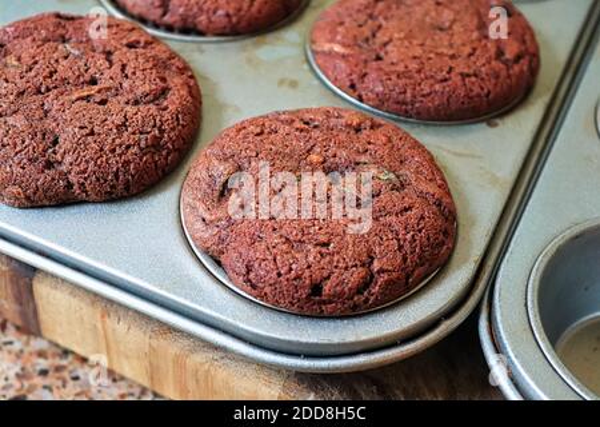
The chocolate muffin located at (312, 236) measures 2.9 inches across.
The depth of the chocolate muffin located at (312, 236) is 12.7 inches.
